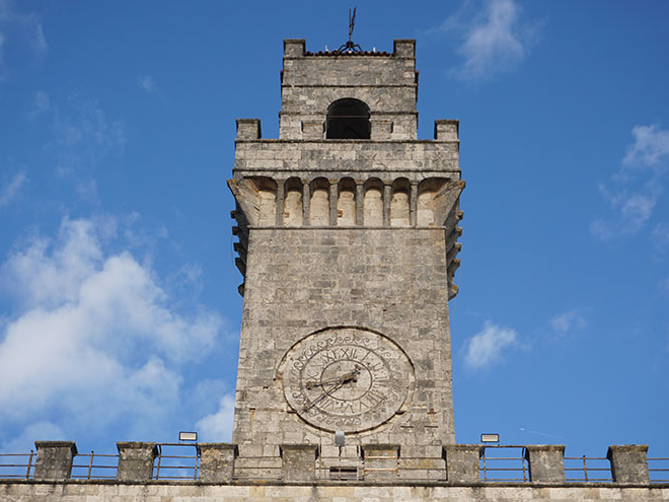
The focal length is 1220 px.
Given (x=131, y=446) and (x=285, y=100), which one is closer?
(x=131, y=446)

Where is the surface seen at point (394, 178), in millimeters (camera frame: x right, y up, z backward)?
(1771, 2114, -35679)

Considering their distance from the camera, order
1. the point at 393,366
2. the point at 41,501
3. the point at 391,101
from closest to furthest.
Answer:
the point at 41,501, the point at 393,366, the point at 391,101

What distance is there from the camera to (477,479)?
26735mm

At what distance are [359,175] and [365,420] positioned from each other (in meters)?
7.99

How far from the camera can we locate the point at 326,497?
26.3 m

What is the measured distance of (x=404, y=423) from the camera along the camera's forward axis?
1226 inches

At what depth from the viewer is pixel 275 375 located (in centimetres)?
3201

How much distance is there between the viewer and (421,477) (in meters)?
29.8

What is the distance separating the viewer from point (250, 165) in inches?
1419

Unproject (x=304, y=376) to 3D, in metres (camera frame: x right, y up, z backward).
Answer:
(-0.79, -3.31, -32.00)

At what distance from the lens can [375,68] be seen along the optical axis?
129 ft

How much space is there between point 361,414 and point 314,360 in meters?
2.02

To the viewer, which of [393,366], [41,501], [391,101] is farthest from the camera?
[391,101]

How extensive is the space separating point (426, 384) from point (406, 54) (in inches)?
503

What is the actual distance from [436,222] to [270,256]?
494cm

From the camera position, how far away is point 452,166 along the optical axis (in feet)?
118

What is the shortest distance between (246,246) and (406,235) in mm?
4967

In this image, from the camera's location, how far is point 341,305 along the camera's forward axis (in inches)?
1313

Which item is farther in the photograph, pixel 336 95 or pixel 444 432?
pixel 336 95

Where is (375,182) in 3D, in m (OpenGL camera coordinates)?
(1.21, 2.03, -35.84)

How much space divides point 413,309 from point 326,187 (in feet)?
16.3

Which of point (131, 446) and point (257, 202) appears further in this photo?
point (257, 202)
